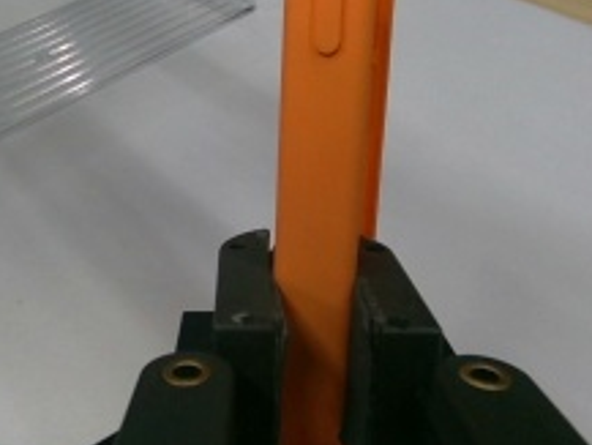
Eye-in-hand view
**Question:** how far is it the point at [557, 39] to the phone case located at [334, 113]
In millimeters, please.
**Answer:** I get 286 mm.

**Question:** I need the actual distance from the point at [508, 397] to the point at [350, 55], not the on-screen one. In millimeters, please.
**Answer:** The distance is about 45 mm.

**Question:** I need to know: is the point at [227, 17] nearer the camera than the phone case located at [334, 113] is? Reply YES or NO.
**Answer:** NO

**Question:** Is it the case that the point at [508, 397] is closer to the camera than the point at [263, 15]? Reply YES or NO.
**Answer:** YES

